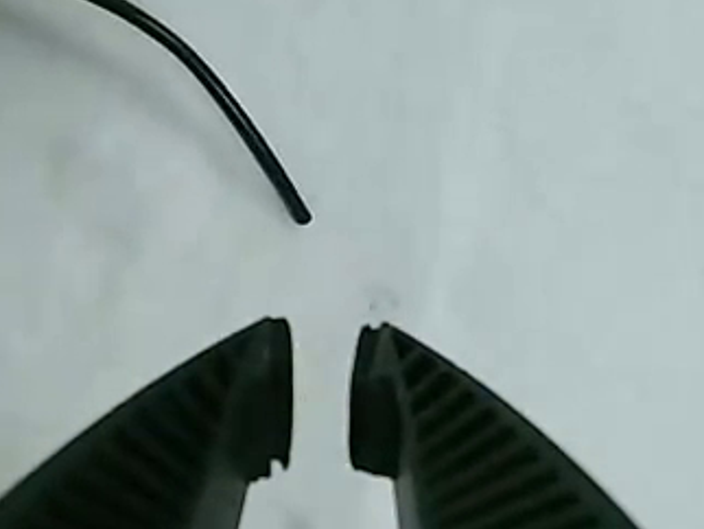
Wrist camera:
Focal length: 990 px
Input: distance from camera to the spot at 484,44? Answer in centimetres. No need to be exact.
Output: The range from the camera to the spot at 484,44 is 21 centimetres.
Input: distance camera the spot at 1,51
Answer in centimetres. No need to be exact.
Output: From the lens, the spot at 1,51 is about 20 centimetres away.
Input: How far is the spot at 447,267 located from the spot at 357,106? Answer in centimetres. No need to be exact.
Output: The segment joining the spot at 447,267 and the spot at 357,106 has a length of 4 centimetres.
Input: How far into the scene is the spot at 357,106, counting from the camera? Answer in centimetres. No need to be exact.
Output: The estimated depth of the spot at 357,106 from the camera is 21 centimetres.
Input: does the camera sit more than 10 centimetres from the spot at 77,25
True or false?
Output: true
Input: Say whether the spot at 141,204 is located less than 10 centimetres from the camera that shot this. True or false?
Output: false
